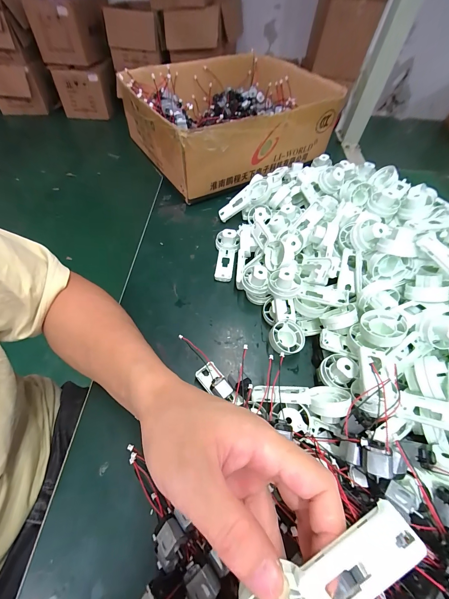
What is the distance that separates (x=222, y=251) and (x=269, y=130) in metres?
0.235

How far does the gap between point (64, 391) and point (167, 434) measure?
1.292 ft

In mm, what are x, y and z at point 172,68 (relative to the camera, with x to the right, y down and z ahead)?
(-113, -497, 554)

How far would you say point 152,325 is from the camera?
1.086 ft

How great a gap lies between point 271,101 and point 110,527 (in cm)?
83.7

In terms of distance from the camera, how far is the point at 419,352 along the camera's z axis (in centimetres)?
26.4

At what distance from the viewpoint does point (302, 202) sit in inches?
19.28

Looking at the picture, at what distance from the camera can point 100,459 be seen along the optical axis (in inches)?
9.45

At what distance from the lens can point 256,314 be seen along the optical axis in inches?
13.72

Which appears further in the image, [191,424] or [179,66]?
[179,66]

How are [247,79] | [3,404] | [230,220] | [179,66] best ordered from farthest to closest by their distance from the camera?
[247,79], [179,66], [230,220], [3,404]

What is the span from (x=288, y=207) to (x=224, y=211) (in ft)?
0.353

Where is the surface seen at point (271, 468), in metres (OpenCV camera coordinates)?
(0.025, 0.093, 0.140)

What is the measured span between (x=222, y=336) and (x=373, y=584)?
0.237 meters

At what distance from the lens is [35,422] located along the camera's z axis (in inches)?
14.09

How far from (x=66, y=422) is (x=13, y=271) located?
0.265 meters

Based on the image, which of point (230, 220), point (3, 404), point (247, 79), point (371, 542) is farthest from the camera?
point (247, 79)

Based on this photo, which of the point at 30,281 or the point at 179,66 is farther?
the point at 179,66

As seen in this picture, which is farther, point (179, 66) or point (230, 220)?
point (179, 66)

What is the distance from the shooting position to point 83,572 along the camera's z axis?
0.198 meters

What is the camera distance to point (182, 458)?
0.131 m

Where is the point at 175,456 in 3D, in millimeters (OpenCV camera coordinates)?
(-26, 82, 132)

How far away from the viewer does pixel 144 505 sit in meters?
0.224
